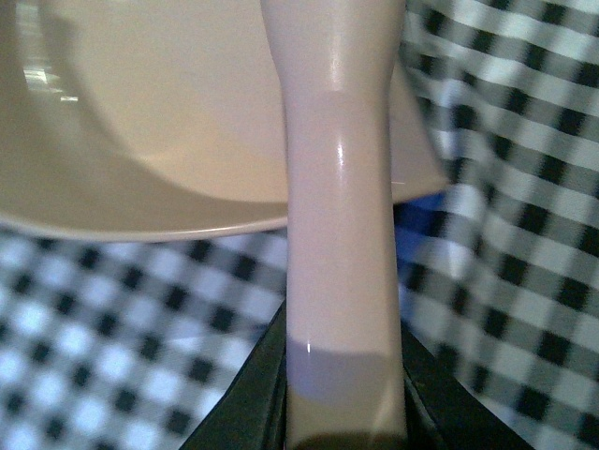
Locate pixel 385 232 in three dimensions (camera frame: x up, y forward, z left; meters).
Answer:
(-0.001, 0.080, -0.018)

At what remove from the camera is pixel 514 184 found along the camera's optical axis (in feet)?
0.49

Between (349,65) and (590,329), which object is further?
(590,329)

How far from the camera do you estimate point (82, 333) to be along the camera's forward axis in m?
0.15

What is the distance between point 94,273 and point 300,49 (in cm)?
12.7

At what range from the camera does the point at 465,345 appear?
140mm

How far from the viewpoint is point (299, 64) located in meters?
0.09

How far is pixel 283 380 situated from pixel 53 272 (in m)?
0.14

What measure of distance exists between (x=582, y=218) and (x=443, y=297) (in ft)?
0.21

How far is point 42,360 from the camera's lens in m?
0.15

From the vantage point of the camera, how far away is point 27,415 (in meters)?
0.15

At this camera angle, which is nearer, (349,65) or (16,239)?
(349,65)

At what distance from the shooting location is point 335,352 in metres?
0.07

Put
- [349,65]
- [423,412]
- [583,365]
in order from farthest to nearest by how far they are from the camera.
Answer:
1. [583,365]
2. [349,65]
3. [423,412]

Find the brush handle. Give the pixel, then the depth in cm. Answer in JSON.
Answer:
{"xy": [342, 234], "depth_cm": 7.7}

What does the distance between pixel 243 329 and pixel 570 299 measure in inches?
4.96

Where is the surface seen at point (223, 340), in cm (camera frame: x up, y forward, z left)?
(-4.5, 14.9, 3.0)

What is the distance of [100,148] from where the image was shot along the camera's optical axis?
16.7 cm
